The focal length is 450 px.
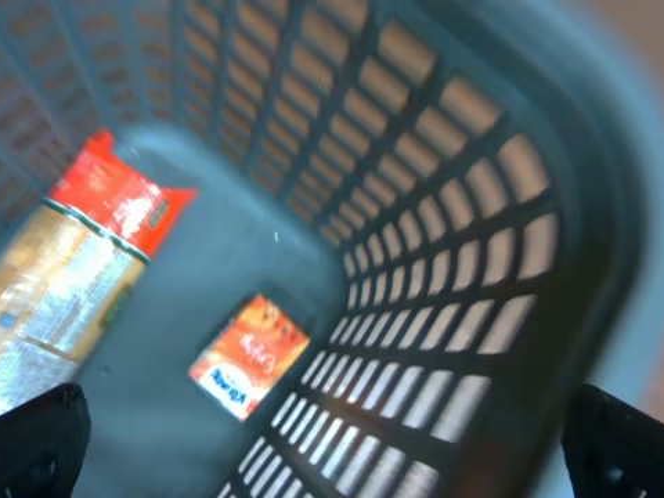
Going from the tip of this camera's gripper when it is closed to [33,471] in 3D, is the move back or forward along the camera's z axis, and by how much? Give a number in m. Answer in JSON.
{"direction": "back", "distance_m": 0.019}

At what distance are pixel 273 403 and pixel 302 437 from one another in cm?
7.6

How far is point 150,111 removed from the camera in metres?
0.329

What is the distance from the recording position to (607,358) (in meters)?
0.130

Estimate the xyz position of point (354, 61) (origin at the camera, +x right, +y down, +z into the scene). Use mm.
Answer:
(10, -86, 207)

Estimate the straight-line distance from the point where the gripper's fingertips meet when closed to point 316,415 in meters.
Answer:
0.185

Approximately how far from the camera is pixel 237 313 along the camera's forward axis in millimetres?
348

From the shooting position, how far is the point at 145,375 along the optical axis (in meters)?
0.321

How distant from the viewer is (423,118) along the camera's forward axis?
210 millimetres

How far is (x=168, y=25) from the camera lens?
25.4 cm

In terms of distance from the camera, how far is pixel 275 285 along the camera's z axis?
0.361m

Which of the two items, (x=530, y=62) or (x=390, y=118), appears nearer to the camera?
(x=530, y=62)

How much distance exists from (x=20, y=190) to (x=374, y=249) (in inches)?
9.38

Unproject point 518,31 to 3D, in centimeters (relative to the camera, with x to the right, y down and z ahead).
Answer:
(6.5, -7.6, 15.7)

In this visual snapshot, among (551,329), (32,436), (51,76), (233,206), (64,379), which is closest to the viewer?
(32,436)

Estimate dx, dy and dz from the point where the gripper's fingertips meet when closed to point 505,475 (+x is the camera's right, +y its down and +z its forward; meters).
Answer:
(0.052, 0.029, 0.031)

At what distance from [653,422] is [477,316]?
121 millimetres

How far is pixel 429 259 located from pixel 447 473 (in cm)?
13.3

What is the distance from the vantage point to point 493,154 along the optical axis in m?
0.197

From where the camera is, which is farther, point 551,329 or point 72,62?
point 72,62

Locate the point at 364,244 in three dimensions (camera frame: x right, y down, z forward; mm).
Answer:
(23, -3, 323)

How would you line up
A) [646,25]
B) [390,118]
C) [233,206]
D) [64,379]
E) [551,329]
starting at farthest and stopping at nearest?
[646,25]
[233,206]
[64,379]
[390,118]
[551,329]

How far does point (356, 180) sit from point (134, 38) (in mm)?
156

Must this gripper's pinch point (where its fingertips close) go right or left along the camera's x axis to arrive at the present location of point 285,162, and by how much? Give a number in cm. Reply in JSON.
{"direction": "left", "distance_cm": 2.8}

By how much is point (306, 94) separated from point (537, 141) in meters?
0.122

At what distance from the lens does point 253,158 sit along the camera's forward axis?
1.076ft

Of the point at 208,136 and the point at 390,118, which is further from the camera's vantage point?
the point at 208,136
